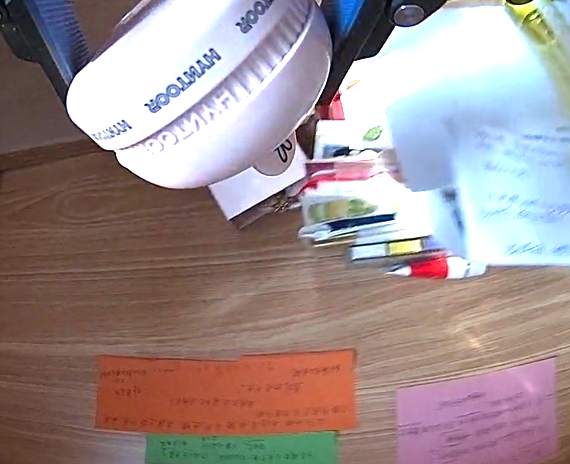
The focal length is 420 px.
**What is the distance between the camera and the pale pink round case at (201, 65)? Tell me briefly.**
It's about 6.7 cm away.

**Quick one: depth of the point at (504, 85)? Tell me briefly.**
Estimated at 26.2 cm.

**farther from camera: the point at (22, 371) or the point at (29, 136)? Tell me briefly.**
The point at (22, 371), by depth.

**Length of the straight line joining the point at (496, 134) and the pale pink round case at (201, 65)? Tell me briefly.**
My estimate is 18.2 cm.

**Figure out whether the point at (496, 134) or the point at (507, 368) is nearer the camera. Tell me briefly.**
The point at (496, 134) is closer to the camera.

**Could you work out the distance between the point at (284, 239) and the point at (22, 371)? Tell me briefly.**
roughly 27.1 cm

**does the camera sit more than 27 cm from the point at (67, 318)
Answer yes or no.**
Yes

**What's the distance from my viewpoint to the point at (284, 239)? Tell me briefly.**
It's 36.5 cm away.

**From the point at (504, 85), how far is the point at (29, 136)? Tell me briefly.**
Around 35.5 cm, point to point.

